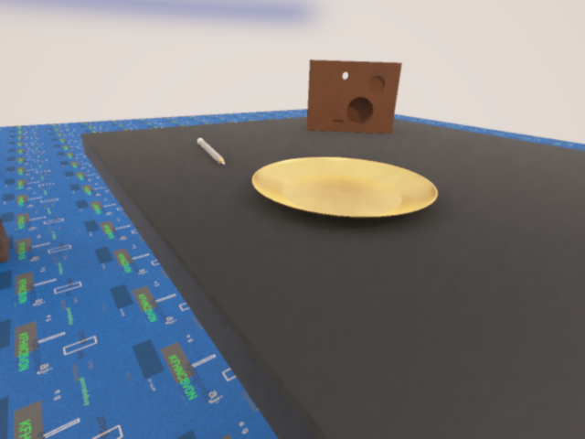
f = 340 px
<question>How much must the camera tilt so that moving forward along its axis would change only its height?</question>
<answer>65°</answer>
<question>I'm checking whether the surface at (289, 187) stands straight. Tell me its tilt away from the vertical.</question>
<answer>89°</answer>
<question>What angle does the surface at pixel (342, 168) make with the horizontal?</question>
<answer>21°</answer>
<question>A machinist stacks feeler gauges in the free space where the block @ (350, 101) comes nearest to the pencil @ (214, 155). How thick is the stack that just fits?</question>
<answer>19 centimeters</answer>
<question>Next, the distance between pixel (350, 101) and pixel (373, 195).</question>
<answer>30 centimeters</answer>
